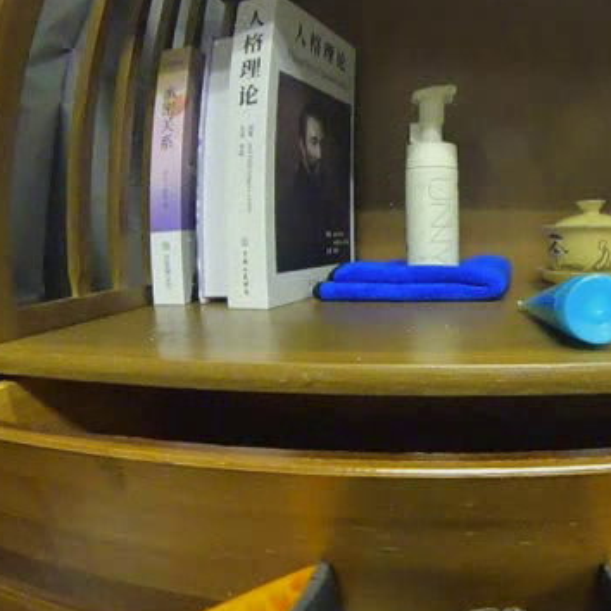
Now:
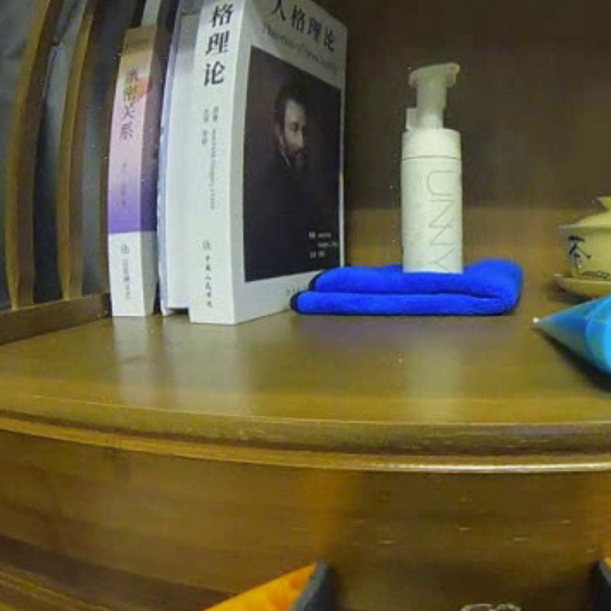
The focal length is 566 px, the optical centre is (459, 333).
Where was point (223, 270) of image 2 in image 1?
[258, 263]
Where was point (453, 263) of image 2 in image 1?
[450, 257]
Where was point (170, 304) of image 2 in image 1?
[207, 293]
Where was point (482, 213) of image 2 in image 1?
[476, 214]
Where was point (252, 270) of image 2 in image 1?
[282, 263]
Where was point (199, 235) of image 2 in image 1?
[237, 234]
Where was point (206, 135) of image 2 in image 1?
[242, 148]
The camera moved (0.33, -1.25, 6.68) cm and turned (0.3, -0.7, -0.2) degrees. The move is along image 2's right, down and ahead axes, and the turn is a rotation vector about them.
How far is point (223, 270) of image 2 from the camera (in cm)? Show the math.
Same point in image 1: (258, 263)
Lens distortion: too large to triangulate
Estimated depth ≈ 30.5 cm
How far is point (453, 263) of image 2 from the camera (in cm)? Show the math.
Same point in image 1: (450, 257)
Lens distortion: too large to triangulate
Estimated depth ≈ 39.2 cm
